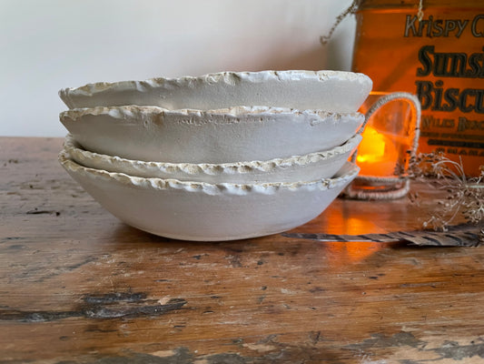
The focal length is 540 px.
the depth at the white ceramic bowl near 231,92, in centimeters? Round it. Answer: 30
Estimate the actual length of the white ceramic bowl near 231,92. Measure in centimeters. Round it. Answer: 18
